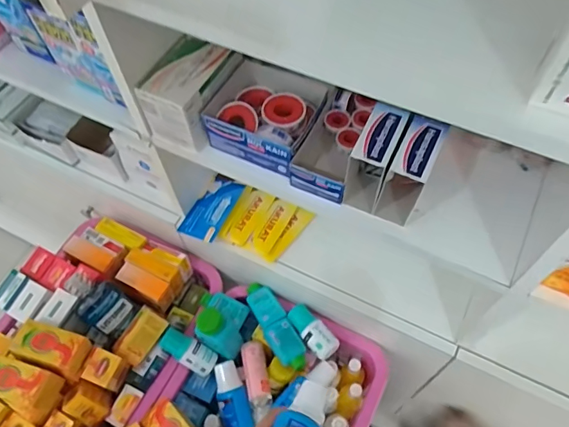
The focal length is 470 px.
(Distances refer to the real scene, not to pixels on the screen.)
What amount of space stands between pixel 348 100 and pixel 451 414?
14.99 inches

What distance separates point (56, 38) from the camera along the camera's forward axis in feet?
1.975

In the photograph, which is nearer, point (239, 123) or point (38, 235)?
point (239, 123)

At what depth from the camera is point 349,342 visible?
781 mm

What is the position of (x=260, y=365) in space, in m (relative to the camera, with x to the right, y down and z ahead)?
(-0.039, 0.246, 0.769)

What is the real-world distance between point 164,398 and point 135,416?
5.9cm

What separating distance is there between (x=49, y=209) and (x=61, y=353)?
838mm

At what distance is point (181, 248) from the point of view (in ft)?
2.942

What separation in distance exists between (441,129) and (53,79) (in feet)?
2.078

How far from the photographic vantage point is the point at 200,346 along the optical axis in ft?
2.497

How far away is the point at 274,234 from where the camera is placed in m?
0.767

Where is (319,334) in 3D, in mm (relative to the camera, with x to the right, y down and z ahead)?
(56, 194, 757)

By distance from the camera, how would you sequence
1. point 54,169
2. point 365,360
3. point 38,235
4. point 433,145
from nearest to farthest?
1. point 433,145
2. point 365,360
3. point 54,169
4. point 38,235

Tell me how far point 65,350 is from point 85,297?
90 mm

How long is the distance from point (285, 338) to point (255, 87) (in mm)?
397

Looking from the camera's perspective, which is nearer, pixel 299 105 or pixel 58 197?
pixel 299 105

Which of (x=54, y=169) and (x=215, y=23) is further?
(x=54, y=169)

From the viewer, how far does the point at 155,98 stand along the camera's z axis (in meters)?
0.560

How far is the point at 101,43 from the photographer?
508 millimetres

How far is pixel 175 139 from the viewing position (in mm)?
657

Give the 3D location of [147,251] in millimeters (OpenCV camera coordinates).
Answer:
(-245, 67, 856)

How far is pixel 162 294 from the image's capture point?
0.808 meters

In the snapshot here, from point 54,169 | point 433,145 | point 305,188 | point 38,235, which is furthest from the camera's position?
point 38,235
